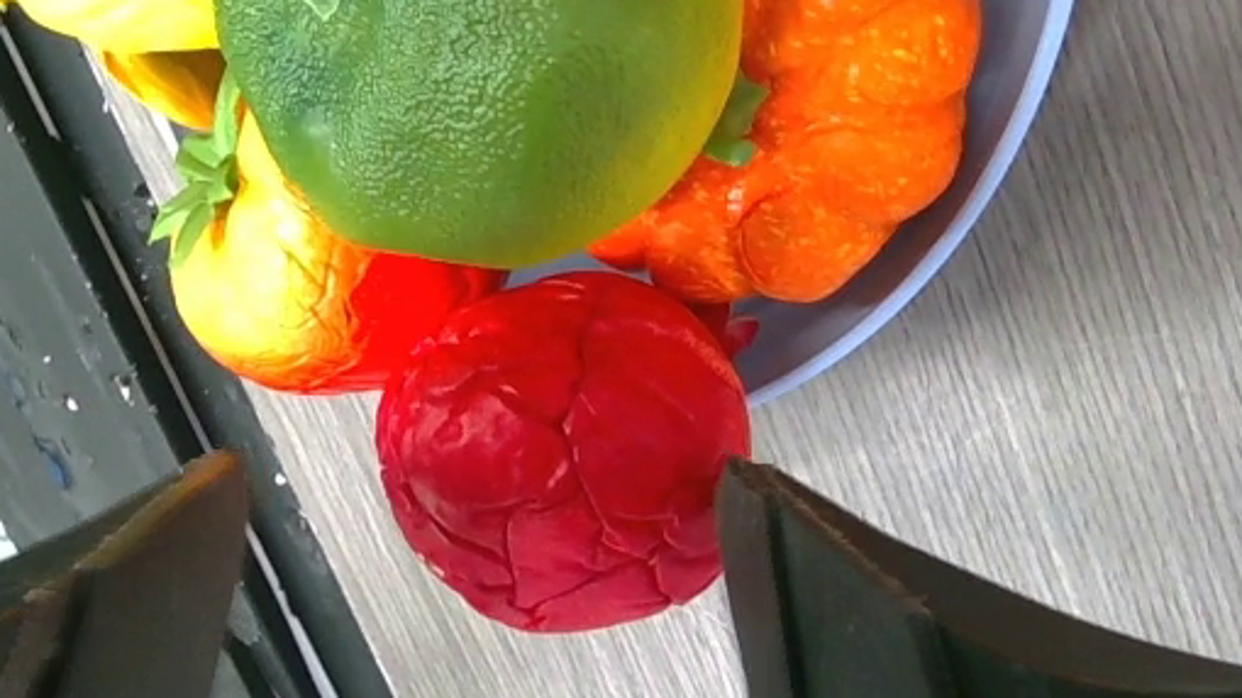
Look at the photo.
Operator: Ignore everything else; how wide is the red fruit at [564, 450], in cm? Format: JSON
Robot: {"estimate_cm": 6.2}
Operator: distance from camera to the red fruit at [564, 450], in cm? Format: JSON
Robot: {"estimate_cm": 14.5}
